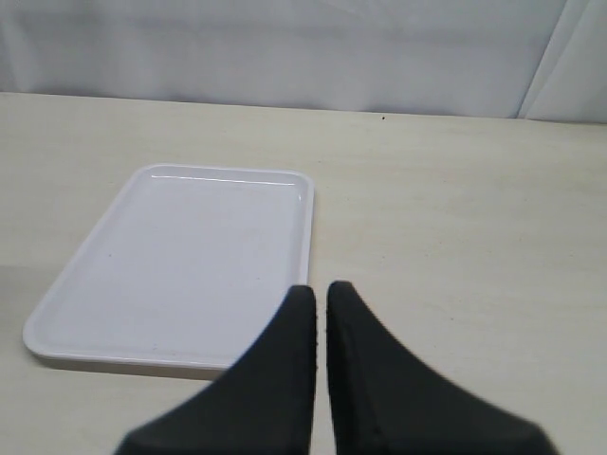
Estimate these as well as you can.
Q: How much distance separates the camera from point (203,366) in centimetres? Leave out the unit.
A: 31.0
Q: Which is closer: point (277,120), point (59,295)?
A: point (59,295)
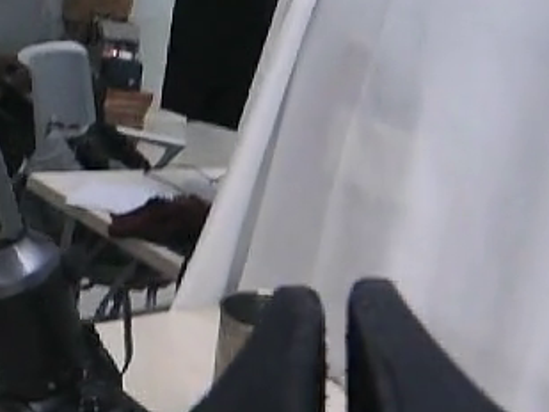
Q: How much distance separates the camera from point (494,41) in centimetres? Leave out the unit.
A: 78.0
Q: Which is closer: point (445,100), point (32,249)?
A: point (32,249)
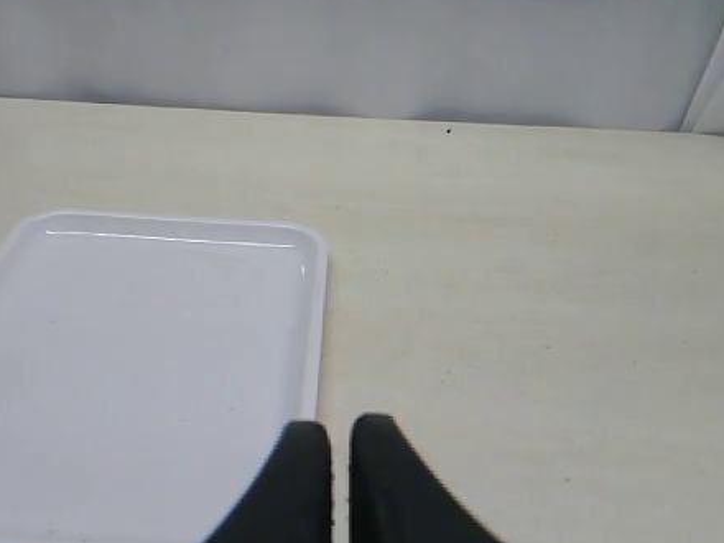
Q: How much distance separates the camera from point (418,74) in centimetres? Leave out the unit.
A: 66.2
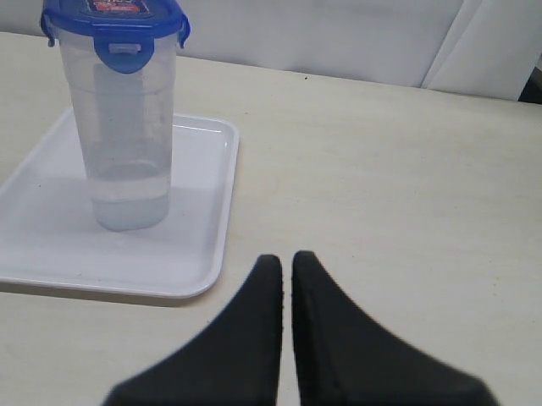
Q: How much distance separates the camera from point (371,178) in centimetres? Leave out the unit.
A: 46.3
